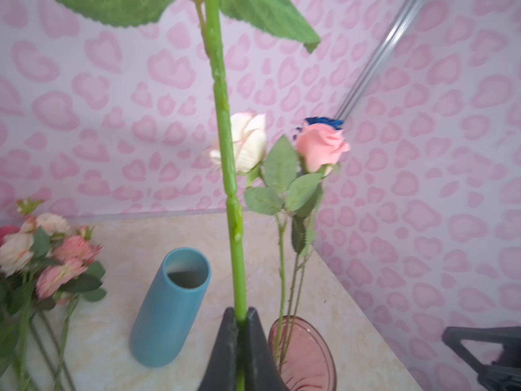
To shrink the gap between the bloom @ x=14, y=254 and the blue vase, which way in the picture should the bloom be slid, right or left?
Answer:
right
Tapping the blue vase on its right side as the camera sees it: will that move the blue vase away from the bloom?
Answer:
no
